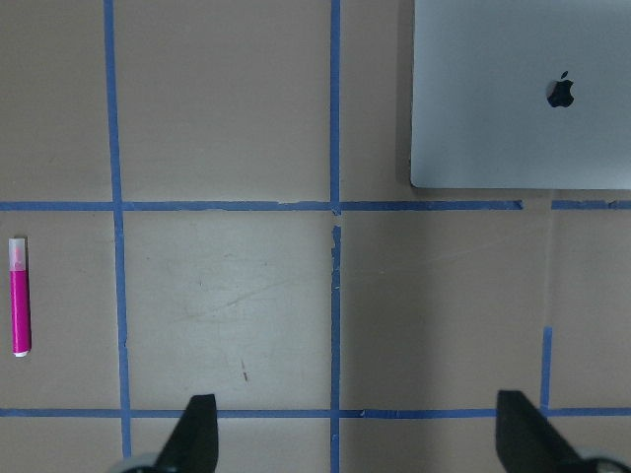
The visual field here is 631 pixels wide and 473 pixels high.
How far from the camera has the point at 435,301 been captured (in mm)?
516

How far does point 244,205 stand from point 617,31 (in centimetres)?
43.8

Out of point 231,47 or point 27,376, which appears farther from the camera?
point 27,376

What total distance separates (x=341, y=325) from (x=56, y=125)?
38.4cm

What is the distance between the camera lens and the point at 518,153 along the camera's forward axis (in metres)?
0.492

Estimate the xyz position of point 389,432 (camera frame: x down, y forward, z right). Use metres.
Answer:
(0.226, 0.532, 0.083)

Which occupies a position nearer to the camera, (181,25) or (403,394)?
(181,25)

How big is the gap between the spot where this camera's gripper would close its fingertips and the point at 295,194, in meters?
0.363

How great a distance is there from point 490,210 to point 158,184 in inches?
14.49

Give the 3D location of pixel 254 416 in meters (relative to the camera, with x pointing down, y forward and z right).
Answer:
(0.207, 0.531, -0.073)

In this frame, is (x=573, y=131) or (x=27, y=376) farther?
(x=27, y=376)

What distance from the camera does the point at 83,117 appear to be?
498mm

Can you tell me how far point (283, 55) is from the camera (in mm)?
490

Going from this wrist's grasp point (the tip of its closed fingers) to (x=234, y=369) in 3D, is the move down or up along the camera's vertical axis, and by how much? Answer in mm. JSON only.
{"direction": "down", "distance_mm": 93}

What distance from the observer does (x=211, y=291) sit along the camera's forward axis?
51.7cm

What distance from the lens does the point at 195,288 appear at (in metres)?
0.516

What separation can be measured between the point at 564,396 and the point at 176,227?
48.3 cm

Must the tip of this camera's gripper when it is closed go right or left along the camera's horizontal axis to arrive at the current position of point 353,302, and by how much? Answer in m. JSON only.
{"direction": "right", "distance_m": 0.027}

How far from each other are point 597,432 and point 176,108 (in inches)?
23.82

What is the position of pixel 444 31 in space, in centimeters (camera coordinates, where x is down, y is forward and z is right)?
(-21.8, 48.0, 13.2)

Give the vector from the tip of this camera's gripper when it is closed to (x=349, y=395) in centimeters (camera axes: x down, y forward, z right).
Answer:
(12.4, 36.8, 2.4)

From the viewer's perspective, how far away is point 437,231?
0.508 meters

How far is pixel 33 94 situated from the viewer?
1.625ft

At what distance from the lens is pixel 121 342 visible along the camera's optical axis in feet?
1.714

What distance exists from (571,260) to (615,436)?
0.217 meters
